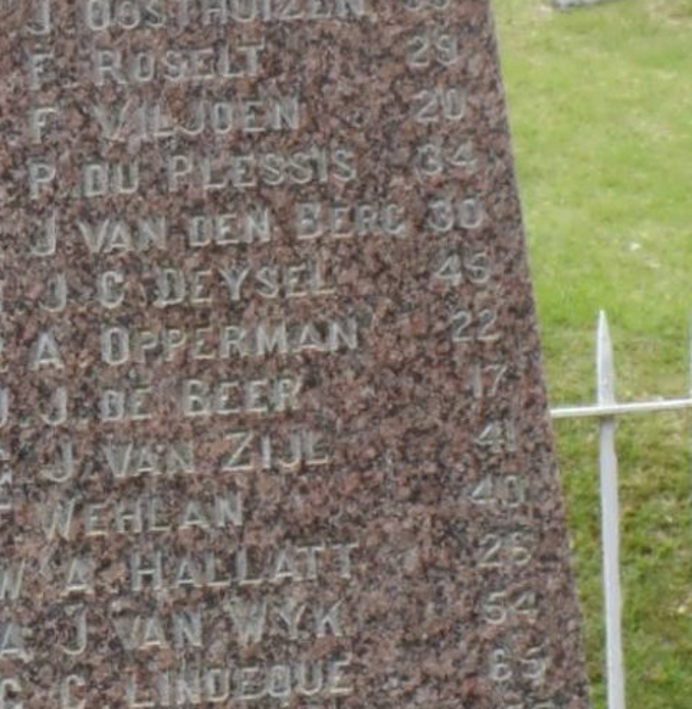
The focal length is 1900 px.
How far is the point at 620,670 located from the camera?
12.1 feet

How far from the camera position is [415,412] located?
250 centimetres

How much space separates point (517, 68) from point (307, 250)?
22.3ft

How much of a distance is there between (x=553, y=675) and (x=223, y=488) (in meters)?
0.49

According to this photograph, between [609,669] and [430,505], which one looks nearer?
[430,505]

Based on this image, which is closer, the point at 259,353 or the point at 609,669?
the point at 259,353

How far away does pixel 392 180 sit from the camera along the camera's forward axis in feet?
8.25

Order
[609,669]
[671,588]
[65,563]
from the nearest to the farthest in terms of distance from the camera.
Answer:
[65,563], [609,669], [671,588]

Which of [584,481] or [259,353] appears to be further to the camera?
[584,481]

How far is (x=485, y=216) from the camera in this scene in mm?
2519

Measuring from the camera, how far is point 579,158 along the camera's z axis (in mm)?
7609

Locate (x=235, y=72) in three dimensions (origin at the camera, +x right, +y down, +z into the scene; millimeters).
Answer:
(-148, -375, 2521)

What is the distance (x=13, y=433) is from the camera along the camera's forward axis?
2.45 meters

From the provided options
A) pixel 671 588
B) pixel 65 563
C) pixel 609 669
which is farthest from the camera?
pixel 671 588

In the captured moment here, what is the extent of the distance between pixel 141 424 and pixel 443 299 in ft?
1.41

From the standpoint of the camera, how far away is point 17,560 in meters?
2.44

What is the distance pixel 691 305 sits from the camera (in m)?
5.99

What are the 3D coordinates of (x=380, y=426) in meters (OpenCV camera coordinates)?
(0.04, 0.09, 2.50)

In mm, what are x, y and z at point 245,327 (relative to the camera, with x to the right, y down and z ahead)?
(-133, -36, 2495)

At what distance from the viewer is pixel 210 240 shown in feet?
8.20

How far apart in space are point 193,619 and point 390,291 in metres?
0.50

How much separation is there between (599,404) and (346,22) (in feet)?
4.39

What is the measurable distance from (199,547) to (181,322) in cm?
29
